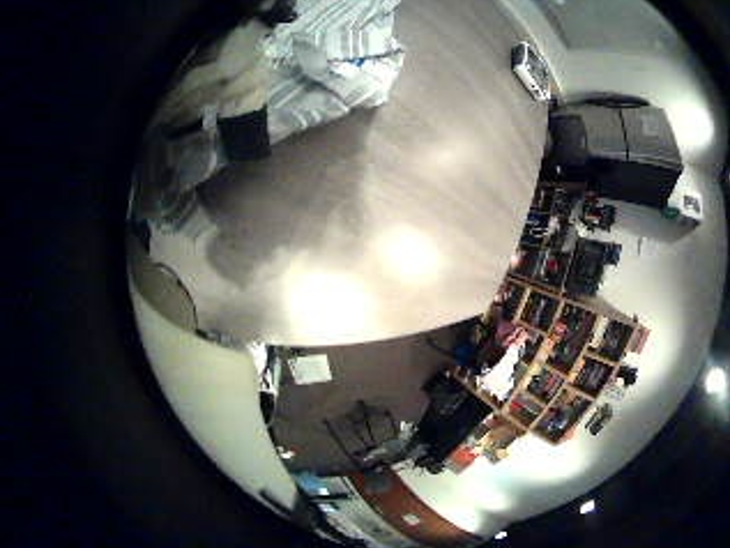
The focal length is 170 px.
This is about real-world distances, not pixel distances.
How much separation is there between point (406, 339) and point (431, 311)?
4.047ft

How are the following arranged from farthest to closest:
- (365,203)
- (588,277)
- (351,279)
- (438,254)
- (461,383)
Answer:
1. (461,383)
2. (588,277)
3. (438,254)
4. (351,279)
5. (365,203)

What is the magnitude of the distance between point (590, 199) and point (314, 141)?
7.169 feet

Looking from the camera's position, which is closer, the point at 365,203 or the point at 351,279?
the point at 365,203

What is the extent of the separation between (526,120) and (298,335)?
700 millimetres

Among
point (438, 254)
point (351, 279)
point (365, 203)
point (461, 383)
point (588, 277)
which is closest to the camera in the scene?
point (365, 203)

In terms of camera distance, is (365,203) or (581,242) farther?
(581,242)

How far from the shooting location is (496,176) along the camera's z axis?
0.803 feet

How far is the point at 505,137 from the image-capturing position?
211 millimetres

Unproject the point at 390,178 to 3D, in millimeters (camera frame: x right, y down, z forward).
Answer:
(26, -124, 207)

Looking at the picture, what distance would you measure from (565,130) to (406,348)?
7.392 ft

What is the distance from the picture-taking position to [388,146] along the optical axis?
189 mm

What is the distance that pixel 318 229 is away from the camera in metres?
0.212

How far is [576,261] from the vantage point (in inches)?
32.61

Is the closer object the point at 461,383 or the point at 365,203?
the point at 365,203

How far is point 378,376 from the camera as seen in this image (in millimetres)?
1493

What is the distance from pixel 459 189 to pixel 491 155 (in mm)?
125

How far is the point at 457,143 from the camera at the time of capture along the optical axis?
202 mm

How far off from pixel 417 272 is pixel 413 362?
5.246 ft

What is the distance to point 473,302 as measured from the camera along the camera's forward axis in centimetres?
35.3

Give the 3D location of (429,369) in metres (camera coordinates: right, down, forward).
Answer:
(0.608, 1.070, 1.720)

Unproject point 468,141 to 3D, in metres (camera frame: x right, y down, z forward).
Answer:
(0.161, -0.230, 0.204)

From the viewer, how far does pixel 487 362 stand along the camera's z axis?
1.028 meters
